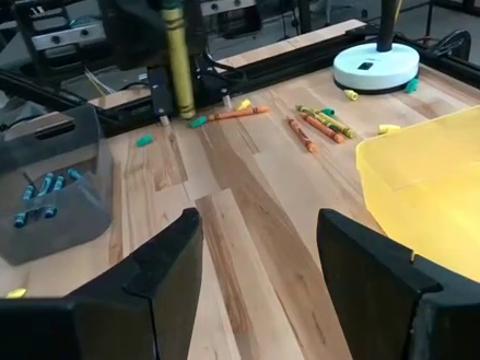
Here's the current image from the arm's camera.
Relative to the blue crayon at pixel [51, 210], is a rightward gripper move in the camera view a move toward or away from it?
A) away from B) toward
A

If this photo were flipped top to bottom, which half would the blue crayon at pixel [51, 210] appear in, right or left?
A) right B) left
B

